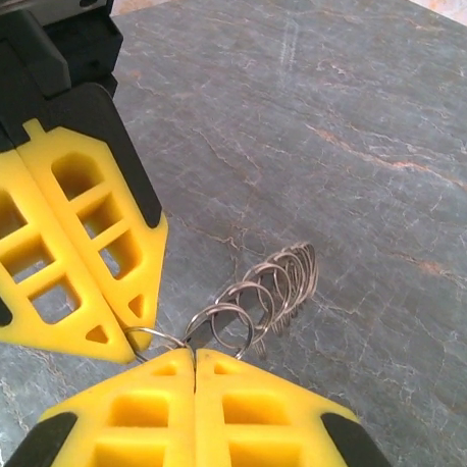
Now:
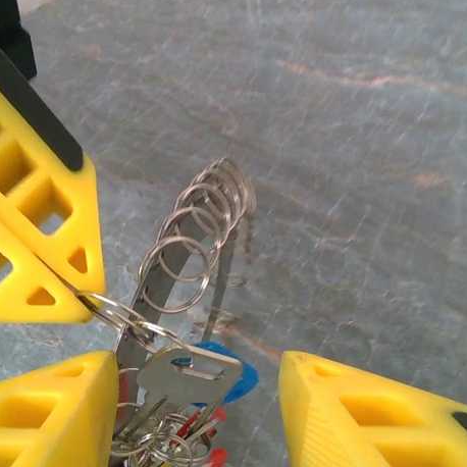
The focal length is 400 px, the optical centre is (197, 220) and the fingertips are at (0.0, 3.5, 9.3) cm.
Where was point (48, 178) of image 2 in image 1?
[128, 230]
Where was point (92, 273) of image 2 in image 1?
[145, 318]
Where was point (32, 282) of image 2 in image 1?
[94, 320]
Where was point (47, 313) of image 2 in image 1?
[100, 350]
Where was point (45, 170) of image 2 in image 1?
[128, 223]
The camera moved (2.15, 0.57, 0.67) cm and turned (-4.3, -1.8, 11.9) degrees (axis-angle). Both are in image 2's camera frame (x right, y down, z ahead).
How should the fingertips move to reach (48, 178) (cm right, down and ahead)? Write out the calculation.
In image 1: (128, 230)
Lens distortion: small
Corrected for the turn = (128, 230) rotated by (4.3, 1.8, -11.9) degrees = (141, 213)
Disparity in x = 141 - 48 = 93 px
Pixels from centre = 141 - 197 = -56 px
Depth = (focal length · move right - pixels from centre · move ahead) / disparity = (400 · 2.15 - (-56) · 0.67) / 93 = (860 - (-37.52)) / 93 = 897.52 / 93 = 9.7 cm
Right of the camera = (x - centre x) · depth / focal length = (48 - 197) · 9.7 / 400 = -3.6 cm
Down from the camera = (y - centre y) · depth / focal length = (178 - 220) · 9.7 / 400 = -1.0 cm
Offset = (right, down, depth) - fingertips = (-3.6, -1.0, 9.7) - (0.0, 3.5, 9.3) = (-3.6, -4.5, 0.4) cm
Is that point where the fingertips would close? no
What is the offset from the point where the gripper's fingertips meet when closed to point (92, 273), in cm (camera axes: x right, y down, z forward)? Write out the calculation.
In image 1: (145, 318)
Lens distortion: small
Corrected for the turn = (145, 318) rotated by (4.3, 1.8, -11.9) degrees = (176, 294)
Disparity in x = 176 - 92 = 84 px
Pixels from centre = 176 - 197 = -21 px
Depth = (focal length · move right - pixels from centre · move ahead) / disparity = (400 · 2.15 - (-21) · 0.67) / 84 = (860 - (-14.07)) / 84 = 874.07 / 84 = 10.4 cm
Right of the camera = (x - centre x) · depth / focal length = (92 - 197) · 10.4 / 400 = -2.7 cm
Down from the camera = (y - centre y) · depth / focal length = (273 - 220) · 10.4 / 400 = 1.4 cm
Offset = (right, down, depth) - fingertips = (-2.7, 1.4, 10.4) - (0.0, 3.5, 9.3) = (-2.7, -2.1, 1.1) cm
Is that point where the fingertips would close? no
